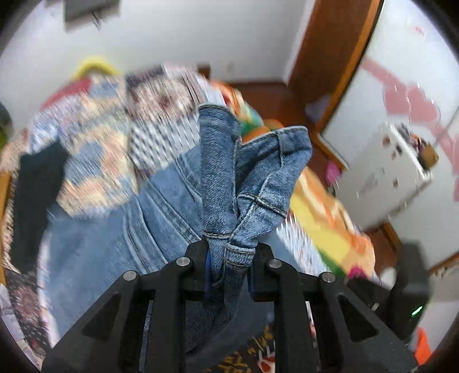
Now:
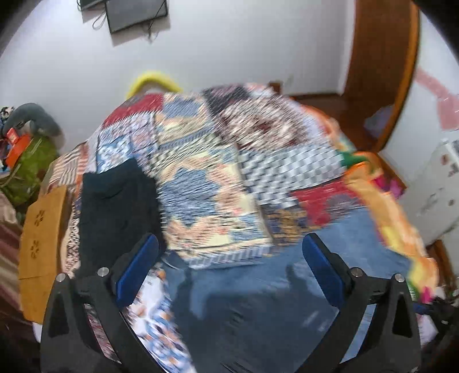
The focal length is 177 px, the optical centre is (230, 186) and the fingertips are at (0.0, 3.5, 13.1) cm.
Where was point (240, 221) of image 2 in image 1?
[113, 180]
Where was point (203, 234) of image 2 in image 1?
[85, 191]
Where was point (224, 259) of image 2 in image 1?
[93, 210]
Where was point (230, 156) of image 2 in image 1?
[126, 128]
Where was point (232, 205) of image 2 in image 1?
[112, 168]
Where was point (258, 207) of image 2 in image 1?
[131, 169]
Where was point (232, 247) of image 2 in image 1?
[102, 200]
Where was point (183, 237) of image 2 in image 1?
[69, 194]
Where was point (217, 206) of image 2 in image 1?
[101, 169]
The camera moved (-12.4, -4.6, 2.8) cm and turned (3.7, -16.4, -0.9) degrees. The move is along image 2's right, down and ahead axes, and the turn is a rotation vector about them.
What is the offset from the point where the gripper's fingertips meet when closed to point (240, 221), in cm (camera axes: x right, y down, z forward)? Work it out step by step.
In image 1: (113, 180)
Lens distortion: too large to triangulate
Estimated depth ≈ 26.5 cm
Right of the camera ≈ 1.5 cm
Down from the camera ≈ 5.4 cm
From the fingertips = (right, down, depth) - fingertips = (1.5, 5.4, 26.5) - (0.0, 3.5, 13.1) = (1.5, 1.9, 13.4) cm
Between the fingers? no
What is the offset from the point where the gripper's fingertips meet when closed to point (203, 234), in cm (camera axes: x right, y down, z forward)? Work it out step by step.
In image 1: (85, 191)
Lens distortion: too large to triangulate
Estimated depth ≈ 24.5 cm
Right of the camera ≈ -3.9 cm
Down from the camera ≈ 6.9 cm
From the fingertips = (right, down, depth) - fingertips = (-3.9, 6.9, 24.5) - (0.0, 3.5, 13.1) = (-3.9, 3.4, 11.4) cm
Between the fingers? no
